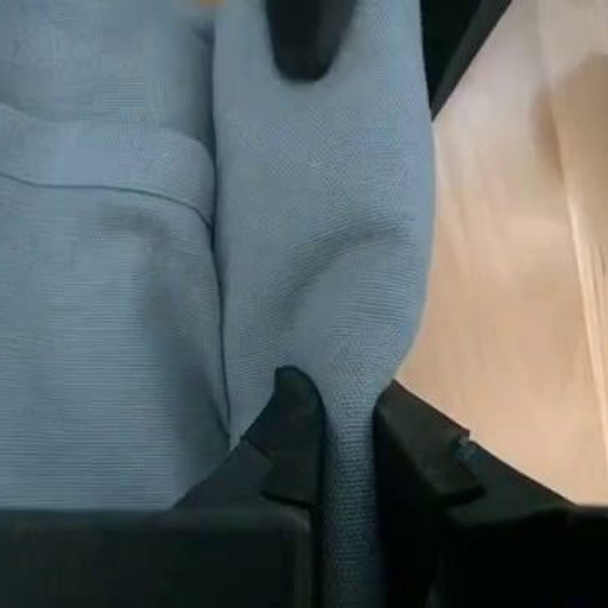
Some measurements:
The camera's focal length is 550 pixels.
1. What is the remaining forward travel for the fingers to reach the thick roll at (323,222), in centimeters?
Roughly 0.8 cm.
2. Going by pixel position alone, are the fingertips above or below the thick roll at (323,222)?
Below.
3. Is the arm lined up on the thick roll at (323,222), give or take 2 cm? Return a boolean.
False
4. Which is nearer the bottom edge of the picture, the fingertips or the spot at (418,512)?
The spot at (418,512).
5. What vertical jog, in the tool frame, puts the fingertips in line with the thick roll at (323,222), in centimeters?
Up by 3.5 cm.
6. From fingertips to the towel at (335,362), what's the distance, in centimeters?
Roughly 2.1 cm.
